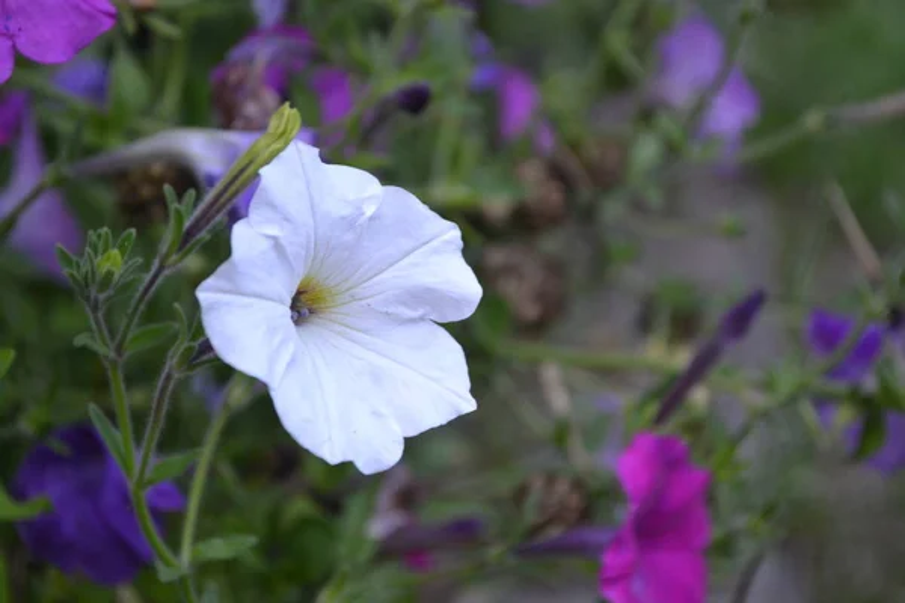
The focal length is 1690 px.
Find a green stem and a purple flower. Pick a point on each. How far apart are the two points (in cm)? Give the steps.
Green stem: at (201, 480), depth ≈ 37.9 cm
Purple flower: at (184, 153), depth ≈ 39.2 cm
Offset across the image ≈ 7.5 cm
Depth offset = 39.2 - 37.9 = 1.3 cm
Total distance = √(offset across the image² + depth offset²) = √(7.5² + 1.3²) = 7.6 cm
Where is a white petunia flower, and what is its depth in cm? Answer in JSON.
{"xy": [343, 308], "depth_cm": 34.6}
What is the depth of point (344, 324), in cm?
34.5
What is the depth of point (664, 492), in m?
0.428
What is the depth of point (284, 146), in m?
0.325
